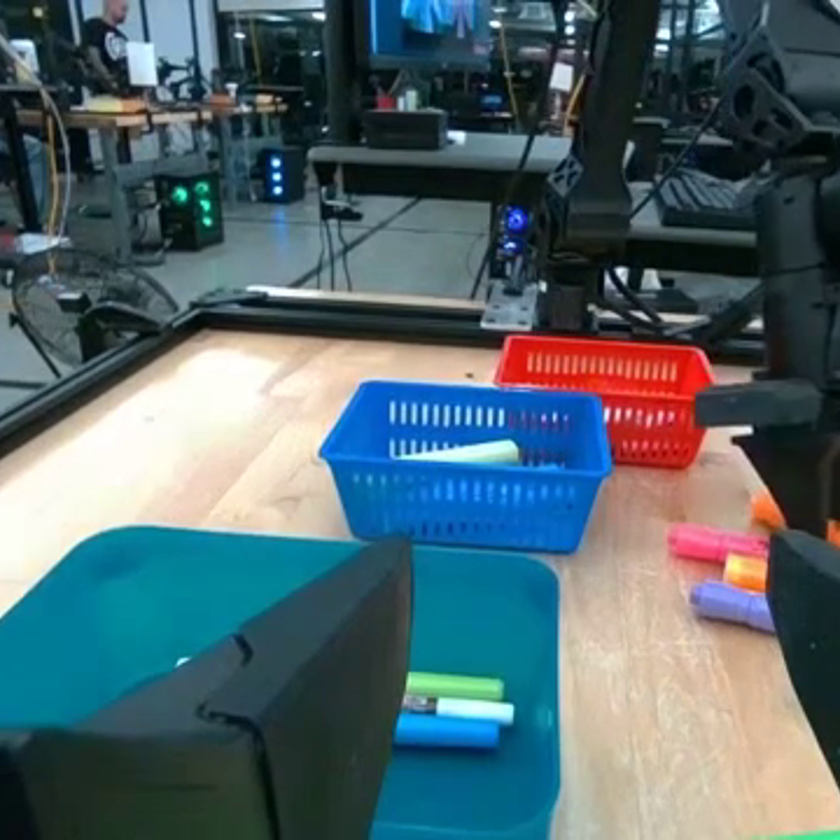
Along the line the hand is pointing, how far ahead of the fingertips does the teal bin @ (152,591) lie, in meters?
0.175 meters
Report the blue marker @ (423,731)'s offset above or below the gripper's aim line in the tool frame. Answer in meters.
down: 0.153 meters
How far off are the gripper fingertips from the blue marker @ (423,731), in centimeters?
21.0 centimeters
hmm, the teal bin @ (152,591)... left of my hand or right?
left
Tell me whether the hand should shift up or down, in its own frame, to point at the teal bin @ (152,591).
down
